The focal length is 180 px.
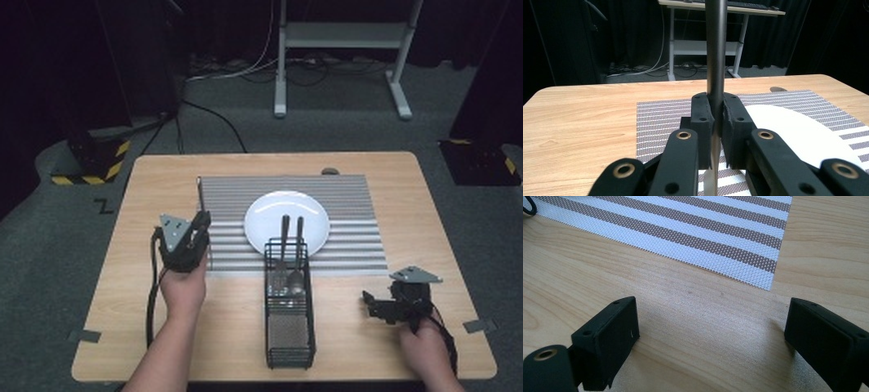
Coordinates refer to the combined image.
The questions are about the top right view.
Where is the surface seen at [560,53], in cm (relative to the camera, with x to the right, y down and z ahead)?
(-84.9, -27.9, 109.4)

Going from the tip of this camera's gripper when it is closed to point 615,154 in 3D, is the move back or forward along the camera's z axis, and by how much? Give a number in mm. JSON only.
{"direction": "forward", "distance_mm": 137}

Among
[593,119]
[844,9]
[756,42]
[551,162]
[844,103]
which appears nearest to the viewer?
[551,162]

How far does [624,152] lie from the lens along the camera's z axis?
256 millimetres

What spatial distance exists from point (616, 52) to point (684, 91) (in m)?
1.718

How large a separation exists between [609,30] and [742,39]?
1.327 m

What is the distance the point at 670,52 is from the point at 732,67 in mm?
874

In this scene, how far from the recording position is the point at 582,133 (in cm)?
27.8

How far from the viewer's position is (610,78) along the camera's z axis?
1725 mm

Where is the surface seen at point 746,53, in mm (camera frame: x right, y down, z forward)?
(630, -568, 2243)

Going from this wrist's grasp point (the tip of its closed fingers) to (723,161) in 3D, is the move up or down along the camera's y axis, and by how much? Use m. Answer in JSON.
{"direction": "down", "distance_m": 0.084}

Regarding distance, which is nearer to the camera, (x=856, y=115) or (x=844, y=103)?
(x=856, y=115)

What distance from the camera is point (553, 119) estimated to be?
299 millimetres

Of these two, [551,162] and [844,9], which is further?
[844,9]

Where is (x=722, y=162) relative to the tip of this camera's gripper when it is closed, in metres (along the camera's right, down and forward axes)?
(0.028, 0.085, 0.141)

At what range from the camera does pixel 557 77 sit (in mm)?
1130

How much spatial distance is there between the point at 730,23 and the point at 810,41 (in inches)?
32.98

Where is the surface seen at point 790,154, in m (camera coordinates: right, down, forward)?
(0.032, 0.019, 0.059)

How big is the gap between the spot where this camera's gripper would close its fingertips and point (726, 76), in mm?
1958

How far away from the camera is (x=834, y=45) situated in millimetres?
1221

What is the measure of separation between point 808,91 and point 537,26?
1283mm

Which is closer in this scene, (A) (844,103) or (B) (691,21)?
(A) (844,103)

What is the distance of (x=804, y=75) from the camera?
0.568m

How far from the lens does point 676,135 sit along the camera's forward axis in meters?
0.071

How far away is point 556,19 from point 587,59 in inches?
10.94

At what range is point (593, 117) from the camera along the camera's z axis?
12.34 inches

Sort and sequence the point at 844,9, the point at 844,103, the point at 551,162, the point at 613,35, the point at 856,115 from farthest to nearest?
the point at 613,35, the point at 844,9, the point at 844,103, the point at 856,115, the point at 551,162
